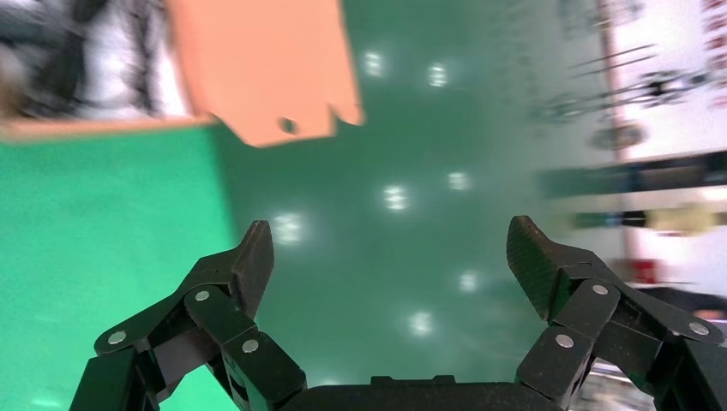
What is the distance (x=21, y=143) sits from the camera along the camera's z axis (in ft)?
1.03

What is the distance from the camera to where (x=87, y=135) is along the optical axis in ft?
1.14

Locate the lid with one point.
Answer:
[257, 59]

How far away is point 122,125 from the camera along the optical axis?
1.192 feet

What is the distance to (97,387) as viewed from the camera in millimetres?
74

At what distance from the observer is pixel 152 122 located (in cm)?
38.2

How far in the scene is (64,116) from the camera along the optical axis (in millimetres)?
331

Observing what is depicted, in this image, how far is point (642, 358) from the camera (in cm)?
9.3

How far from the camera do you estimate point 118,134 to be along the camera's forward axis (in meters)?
0.36
